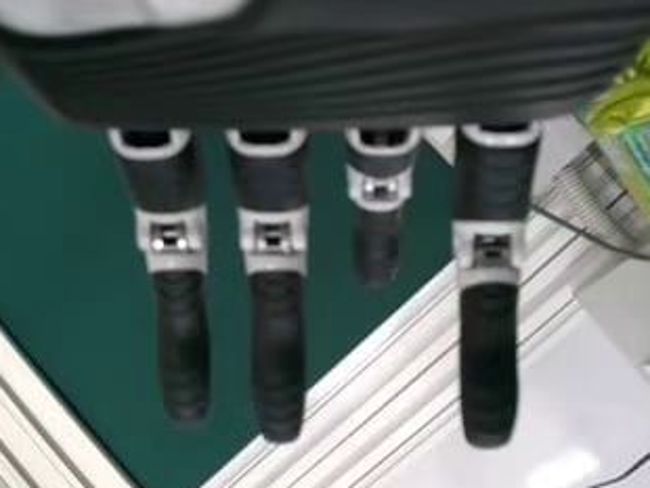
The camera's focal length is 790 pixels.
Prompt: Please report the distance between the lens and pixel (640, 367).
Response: Approximately 25.6 in.

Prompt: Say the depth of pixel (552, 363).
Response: Approximately 27.2 in.

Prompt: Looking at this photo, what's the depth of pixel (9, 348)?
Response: Approximately 30.2 in.

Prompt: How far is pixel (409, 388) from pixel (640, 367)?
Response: Approximately 8.3 in.

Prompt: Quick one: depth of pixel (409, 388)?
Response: Approximately 28.3 in.

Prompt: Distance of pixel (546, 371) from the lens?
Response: Approximately 27.3 in.

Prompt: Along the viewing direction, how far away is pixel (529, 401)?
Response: Approximately 27.5 in.

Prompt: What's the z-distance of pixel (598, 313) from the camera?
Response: Approximately 26.0 in.

